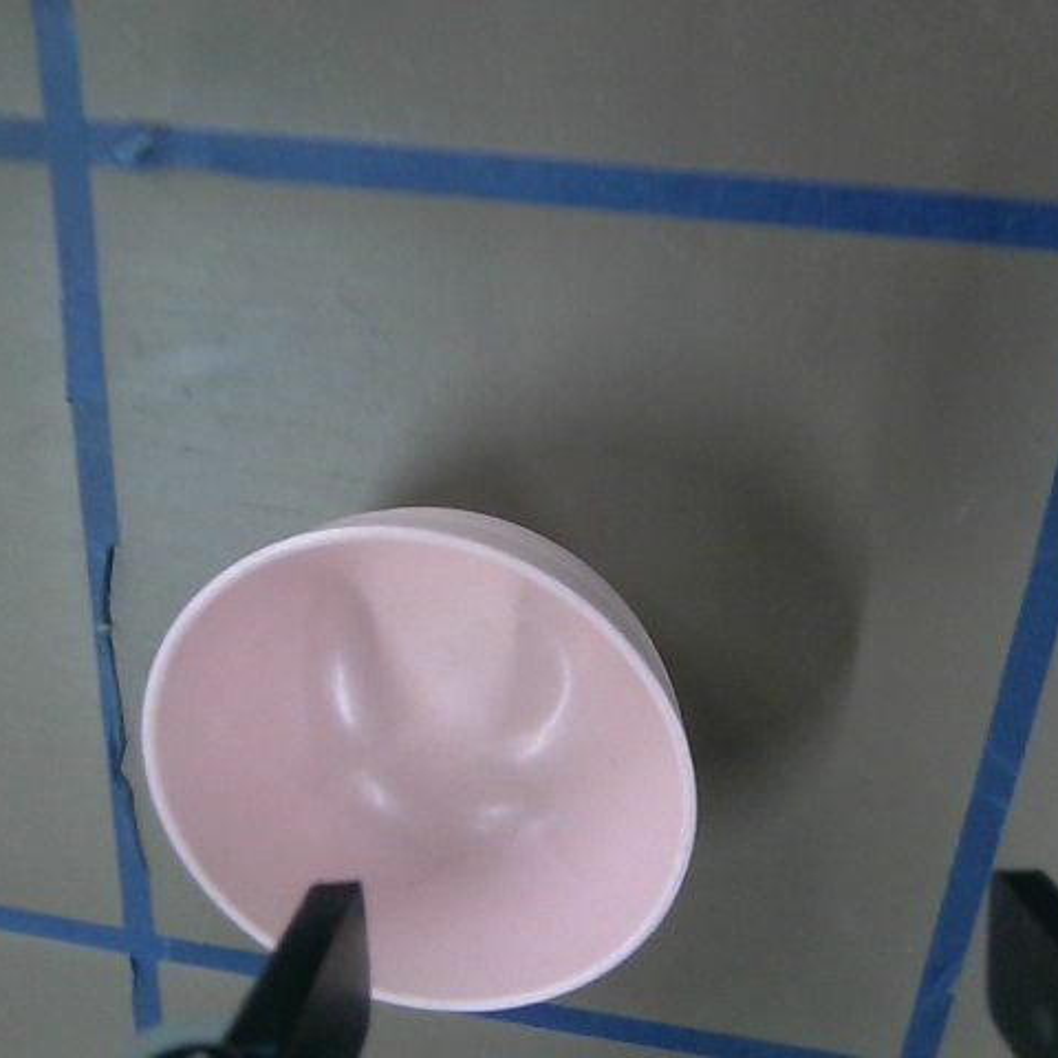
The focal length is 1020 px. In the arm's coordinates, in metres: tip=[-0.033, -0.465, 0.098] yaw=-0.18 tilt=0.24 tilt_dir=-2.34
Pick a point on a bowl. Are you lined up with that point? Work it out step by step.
Bowl: pixel (415, 772)
Going straight down, the gripper lands at: (686, 760)
Error right in the image: about -0.074 m
Error up in the image: about -0.039 m
Image right, in the arm's axes = (cos(yaw), sin(yaw)) = (cos(-0.18), sin(-0.18)) = (0.984, -0.179)
Image up, in the arm's axes = (-sin(yaw), cos(yaw)) = (0.179, 0.984)
Move = error right * image right + error up * image up = -0.074 * (0.984, -0.179) + (-0.039) * (0.179, 0.984) = (-0.080, -0.025) m
Goal = tip + move = (-0.033, -0.465) + (-0.080, -0.025) = (-0.113, -0.490) m
Distance to move = sqrt((-0.080)^2 + (-0.025)^2) = 0.084 m
Lined up (within 0.02 m)? 0.084 >= 0.02, so no
